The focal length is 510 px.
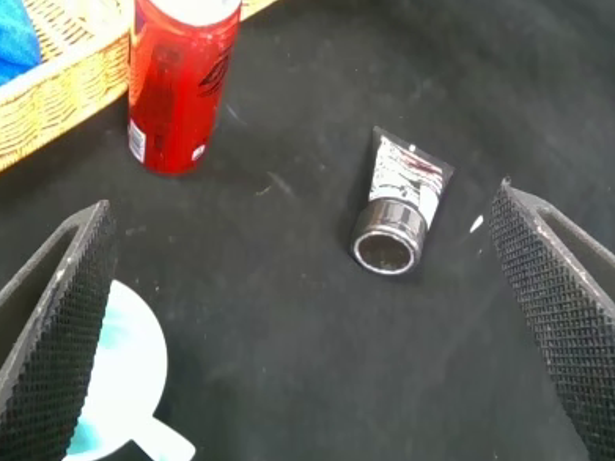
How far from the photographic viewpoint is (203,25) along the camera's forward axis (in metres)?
0.24

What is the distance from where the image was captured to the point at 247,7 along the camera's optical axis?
17.11 inches

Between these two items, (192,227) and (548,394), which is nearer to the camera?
(192,227)

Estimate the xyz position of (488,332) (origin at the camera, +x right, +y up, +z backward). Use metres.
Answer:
(0.132, -0.075, -0.386)

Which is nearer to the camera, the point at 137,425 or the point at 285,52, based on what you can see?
the point at 137,425

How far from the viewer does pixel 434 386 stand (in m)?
0.35

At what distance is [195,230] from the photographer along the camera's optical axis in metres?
0.34

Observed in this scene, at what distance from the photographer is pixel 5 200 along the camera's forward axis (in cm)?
30.8

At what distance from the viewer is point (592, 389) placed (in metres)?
0.09

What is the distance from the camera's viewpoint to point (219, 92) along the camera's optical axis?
0.31 meters

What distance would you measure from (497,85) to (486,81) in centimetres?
1.2

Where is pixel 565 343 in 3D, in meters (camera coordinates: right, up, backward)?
(0.048, -0.021, -0.100)

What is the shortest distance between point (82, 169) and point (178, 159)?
0.07 metres

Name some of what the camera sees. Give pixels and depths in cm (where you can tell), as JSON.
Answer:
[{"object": "tube", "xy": [400, 205], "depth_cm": 35.9}, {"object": "mug", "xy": [117, 379]}]

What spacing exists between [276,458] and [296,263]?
0.416ft

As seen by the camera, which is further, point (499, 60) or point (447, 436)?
point (499, 60)

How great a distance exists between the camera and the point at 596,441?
3.63 inches

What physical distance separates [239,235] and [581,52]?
461mm
